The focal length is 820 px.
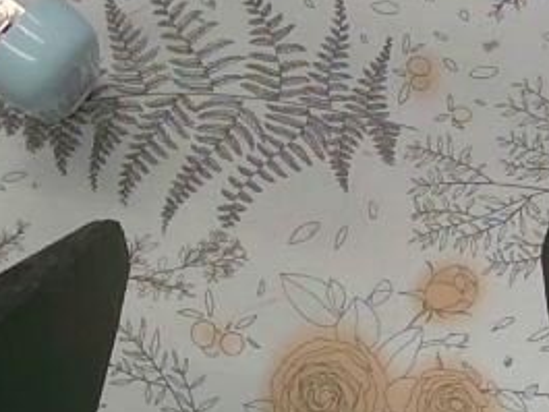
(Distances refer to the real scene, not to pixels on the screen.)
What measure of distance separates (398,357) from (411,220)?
4.8 centimetres

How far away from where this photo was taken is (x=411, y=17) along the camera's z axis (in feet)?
1.000

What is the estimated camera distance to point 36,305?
111 millimetres

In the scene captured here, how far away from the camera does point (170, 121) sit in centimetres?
30.6

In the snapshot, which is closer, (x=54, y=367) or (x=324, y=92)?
(x=54, y=367)

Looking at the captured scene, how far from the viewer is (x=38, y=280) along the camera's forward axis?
0.115 meters

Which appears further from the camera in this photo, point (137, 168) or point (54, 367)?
point (137, 168)

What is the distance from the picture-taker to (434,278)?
0.289m

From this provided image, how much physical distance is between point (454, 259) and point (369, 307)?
35 mm

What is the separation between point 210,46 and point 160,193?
5.9 centimetres

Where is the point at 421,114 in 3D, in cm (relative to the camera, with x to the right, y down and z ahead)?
(5.5, -3.4, 29.8)

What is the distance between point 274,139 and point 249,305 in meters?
0.061

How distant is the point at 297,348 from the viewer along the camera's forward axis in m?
0.289

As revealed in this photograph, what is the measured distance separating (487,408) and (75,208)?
6.40 inches

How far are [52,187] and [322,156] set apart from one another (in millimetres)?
99

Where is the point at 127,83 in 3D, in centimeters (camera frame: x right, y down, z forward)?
(-5.5, -4.7, 31.0)

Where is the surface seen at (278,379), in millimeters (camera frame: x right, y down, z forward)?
(2, 60, 288)

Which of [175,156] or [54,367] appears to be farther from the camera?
[175,156]

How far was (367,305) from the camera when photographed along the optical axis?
0.289m

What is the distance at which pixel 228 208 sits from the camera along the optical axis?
0.299 meters

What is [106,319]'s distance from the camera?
143 millimetres
